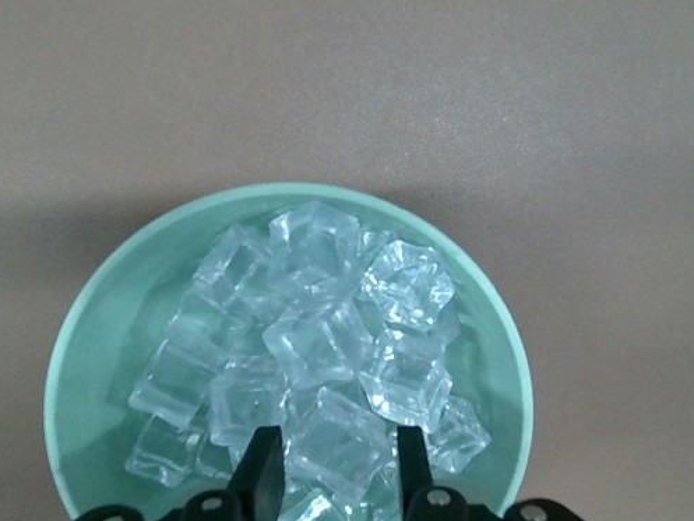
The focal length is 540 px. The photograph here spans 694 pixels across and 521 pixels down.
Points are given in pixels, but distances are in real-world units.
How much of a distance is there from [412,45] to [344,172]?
0.050 m

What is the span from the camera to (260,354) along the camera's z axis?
0.562 feet

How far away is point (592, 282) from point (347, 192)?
0.111m

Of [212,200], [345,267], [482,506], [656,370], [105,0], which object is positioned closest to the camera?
[482,506]

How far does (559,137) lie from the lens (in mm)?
192

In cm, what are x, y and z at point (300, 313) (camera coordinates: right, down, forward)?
(-1.4, 1.6, 16.8)

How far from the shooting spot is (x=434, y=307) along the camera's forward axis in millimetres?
160

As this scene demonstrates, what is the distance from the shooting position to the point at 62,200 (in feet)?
0.637

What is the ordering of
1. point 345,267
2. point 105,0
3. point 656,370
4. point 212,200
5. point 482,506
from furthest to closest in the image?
point 656,370, point 105,0, point 345,267, point 212,200, point 482,506

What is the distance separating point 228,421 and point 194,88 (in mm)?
112

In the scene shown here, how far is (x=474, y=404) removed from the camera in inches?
6.46

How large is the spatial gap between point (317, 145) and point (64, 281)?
10.3 centimetres

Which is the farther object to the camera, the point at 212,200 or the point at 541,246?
the point at 541,246

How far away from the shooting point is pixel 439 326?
162 mm

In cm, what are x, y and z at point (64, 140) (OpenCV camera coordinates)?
(-9.8, -4.2, 19.1)

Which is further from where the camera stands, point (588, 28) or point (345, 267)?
point (588, 28)

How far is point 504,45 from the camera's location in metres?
0.187

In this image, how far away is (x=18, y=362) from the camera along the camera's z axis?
0.666 feet

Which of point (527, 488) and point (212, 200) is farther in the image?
point (527, 488)

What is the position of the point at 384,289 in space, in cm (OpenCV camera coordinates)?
(1.1, 0.9, 16.3)

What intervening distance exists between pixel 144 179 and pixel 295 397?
0.305 feet

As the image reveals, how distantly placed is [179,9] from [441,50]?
9.1cm

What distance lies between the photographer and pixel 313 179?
194 mm
